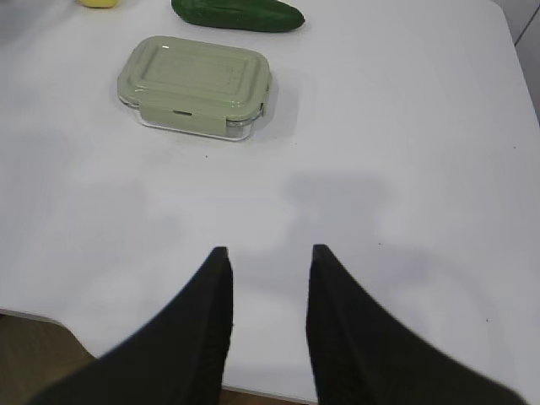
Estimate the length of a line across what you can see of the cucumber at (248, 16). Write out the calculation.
Physical span ~ 16.3 cm
Edges: (179, 16), (302, 16)
Apparent span = 302 - 179 = 123 px
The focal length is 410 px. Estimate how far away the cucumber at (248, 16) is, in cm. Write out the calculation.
Depth = focal length * physical span / apparent span = 410 * 16.3 / 123 = 54.3 cm
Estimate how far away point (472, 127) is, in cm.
48.2
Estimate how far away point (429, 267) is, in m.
0.376
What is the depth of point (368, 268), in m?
0.372
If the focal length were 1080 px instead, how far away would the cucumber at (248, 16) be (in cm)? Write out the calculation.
Depth = focal length * physical span / apparent span = 1080 * 16.3 / 123 = 143.1 cm
